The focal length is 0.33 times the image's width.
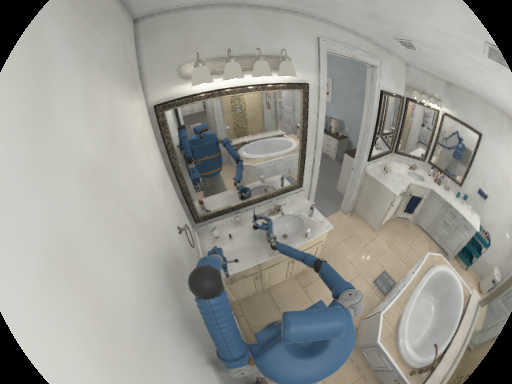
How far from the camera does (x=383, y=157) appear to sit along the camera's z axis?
2355 mm

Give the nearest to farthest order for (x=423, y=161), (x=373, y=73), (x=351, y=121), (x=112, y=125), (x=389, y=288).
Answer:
1. (x=112, y=125)
2. (x=373, y=73)
3. (x=389, y=288)
4. (x=423, y=161)
5. (x=351, y=121)

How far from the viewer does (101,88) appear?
284mm

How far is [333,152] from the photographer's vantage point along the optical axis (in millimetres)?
4180

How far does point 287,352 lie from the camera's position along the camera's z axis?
41.0cm

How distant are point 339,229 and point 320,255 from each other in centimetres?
62.6

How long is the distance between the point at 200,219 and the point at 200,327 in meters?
1.023

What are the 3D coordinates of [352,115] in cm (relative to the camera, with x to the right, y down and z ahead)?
(248.3, -196.9, 358.6)

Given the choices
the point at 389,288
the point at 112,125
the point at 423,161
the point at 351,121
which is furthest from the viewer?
the point at 351,121

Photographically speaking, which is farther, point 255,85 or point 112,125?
point 255,85

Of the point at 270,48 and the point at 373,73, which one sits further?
the point at 373,73

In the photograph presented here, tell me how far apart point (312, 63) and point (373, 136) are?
147.4 centimetres

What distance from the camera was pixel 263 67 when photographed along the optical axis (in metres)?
0.821

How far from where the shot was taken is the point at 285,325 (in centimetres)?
38.5

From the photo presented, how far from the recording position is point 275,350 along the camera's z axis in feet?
1.384

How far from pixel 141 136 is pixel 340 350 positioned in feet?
4.118

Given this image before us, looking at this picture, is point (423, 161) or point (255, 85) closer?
point (255, 85)

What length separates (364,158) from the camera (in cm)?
206.2

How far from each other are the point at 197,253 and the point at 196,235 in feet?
0.761

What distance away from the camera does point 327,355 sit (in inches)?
14.64

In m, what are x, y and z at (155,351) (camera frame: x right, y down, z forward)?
(-0.218, 0.347, 0.204)

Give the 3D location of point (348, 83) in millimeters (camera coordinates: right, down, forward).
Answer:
(2334, -2738, 3237)

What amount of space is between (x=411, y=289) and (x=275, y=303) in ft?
5.402
